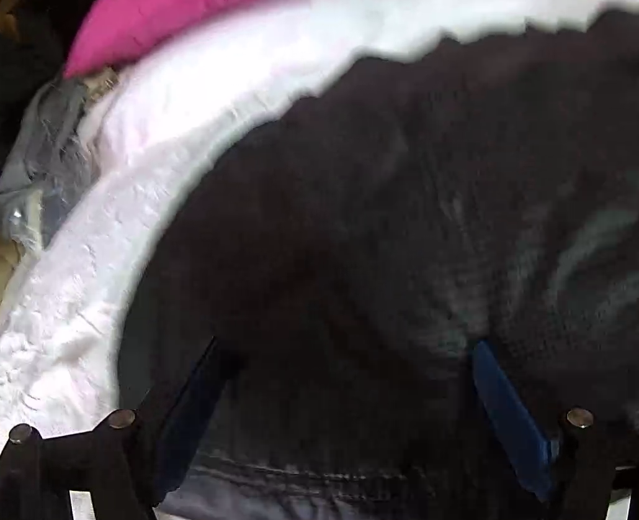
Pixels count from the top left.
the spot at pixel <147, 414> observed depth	76 millimetres.
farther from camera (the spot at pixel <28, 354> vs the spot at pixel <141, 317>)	The spot at pixel <28, 354>.
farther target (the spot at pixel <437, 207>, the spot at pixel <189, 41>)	The spot at pixel <189, 41>.
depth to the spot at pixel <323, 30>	414 millimetres.
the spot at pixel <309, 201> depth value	180 millimetres.
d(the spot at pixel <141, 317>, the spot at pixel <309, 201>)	99 millimetres.
